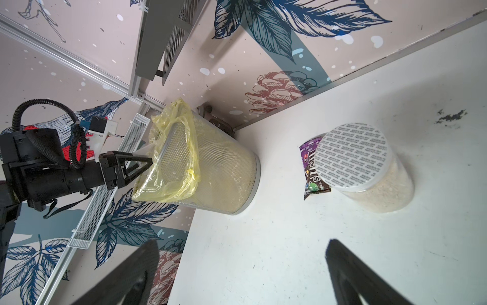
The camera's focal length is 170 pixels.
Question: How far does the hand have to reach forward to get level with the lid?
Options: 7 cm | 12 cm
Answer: 12 cm

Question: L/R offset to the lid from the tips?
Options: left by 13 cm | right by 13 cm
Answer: right by 13 cm

